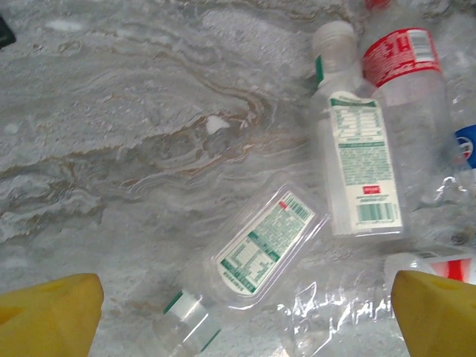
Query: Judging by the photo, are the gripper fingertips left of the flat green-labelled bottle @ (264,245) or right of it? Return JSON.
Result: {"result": "left"}
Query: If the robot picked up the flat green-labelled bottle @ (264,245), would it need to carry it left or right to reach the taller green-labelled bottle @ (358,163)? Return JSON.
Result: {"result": "right"}
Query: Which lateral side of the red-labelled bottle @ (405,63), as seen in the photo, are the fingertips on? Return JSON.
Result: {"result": "left"}
